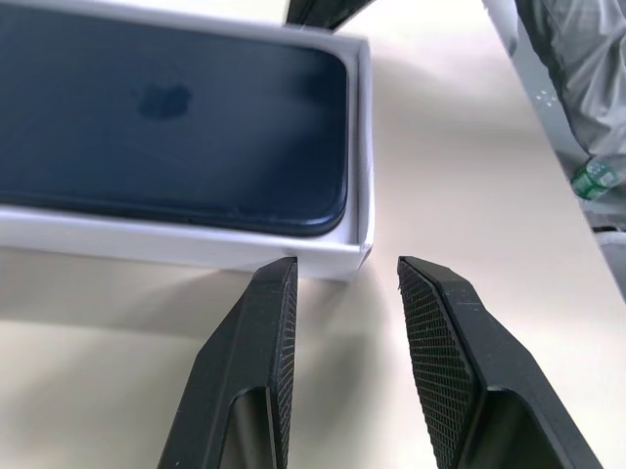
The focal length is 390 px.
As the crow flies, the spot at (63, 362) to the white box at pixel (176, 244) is 3.9 centimeters.
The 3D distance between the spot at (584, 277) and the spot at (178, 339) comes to 13.2 centimeters.
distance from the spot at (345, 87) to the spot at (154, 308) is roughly 9.3 centimeters
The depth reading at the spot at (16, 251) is 10.4 centimeters.
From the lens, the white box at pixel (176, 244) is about 9.8 centimeters away.
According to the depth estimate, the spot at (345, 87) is 13.0 centimeters from the camera.
